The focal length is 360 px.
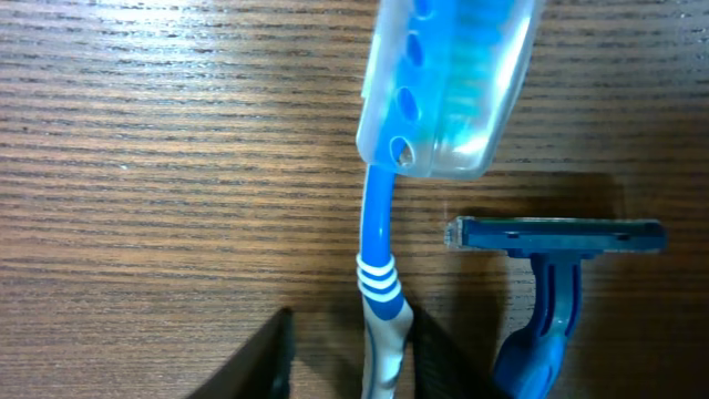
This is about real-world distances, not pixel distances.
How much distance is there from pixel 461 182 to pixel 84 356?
4.74 inches

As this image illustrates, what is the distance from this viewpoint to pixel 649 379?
0.108 meters

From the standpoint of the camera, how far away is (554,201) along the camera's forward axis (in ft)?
0.269

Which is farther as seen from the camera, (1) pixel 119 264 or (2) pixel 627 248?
(1) pixel 119 264

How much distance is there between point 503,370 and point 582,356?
3.6cm

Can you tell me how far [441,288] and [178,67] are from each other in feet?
0.259

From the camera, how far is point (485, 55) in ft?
0.198

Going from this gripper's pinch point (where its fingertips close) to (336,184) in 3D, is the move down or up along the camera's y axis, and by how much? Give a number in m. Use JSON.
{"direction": "up", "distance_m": 0.037}

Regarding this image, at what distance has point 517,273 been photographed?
91 millimetres

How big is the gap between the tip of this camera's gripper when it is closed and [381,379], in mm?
16

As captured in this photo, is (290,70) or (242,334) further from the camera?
(242,334)

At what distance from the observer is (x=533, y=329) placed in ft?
0.254

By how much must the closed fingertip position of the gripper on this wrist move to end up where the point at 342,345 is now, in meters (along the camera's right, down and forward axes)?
(-0.003, 0.008, 0.009)

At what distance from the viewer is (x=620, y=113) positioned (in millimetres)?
75

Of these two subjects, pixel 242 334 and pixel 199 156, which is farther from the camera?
pixel 242 334

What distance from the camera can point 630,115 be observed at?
0.246 ft

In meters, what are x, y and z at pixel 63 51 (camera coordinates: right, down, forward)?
(-0.057, -0.029, 0.070)

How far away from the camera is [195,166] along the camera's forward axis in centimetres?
8.1

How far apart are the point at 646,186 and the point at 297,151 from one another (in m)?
0.079

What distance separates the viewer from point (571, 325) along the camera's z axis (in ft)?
0.248

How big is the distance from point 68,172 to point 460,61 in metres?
0.088

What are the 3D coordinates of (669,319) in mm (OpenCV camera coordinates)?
(86, 33, 98)

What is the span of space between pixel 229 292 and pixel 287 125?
0.049 meters

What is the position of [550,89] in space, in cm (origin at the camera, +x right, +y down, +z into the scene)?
(4.0, -2.3, 7.3)

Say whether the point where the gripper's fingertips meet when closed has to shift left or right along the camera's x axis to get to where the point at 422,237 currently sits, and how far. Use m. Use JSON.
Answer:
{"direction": "right", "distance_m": 0.017}
